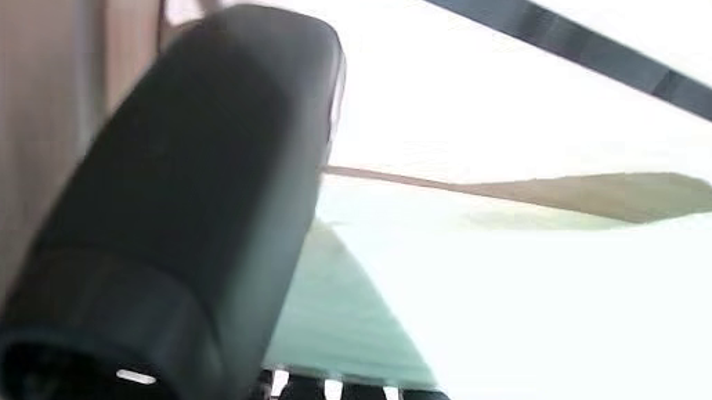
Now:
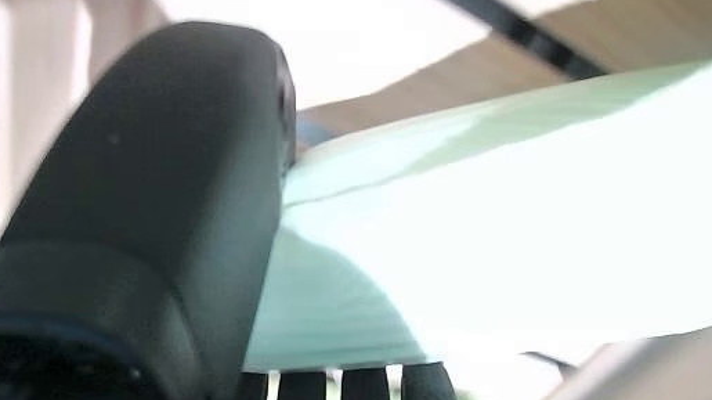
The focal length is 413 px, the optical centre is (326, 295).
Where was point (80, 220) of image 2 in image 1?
on the gripper
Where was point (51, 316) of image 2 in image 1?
on the gripper
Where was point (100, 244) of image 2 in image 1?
on the gripper
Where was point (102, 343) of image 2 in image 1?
on the gripper
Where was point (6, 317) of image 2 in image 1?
on the gripper
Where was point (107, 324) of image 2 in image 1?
on the gripper
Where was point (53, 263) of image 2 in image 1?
on the gripper
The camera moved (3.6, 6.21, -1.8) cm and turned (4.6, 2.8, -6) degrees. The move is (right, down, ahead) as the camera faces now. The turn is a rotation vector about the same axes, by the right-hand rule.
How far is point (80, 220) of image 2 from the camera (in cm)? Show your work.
Same point in image 1: it moves with the camera, so can't triangulate
Estimated depth ≈ 5.0 cm
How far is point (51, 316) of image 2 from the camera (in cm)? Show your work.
Same point in image 1: it moves with the camera, so can't triangulate
Estimated depth ≈ 4.3 cm
